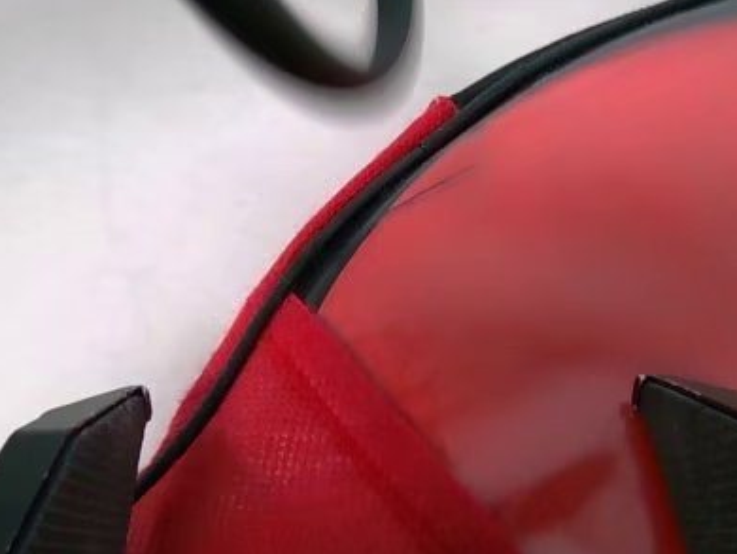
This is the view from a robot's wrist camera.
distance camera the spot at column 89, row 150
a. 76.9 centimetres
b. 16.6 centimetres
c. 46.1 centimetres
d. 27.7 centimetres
b. 16.6 centimetres
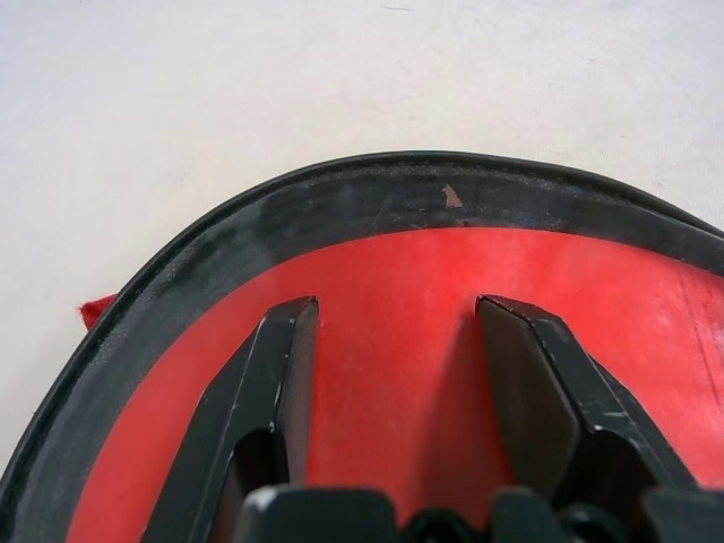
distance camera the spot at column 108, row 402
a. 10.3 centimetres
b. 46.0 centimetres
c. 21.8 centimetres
a. 10.3 centimetres
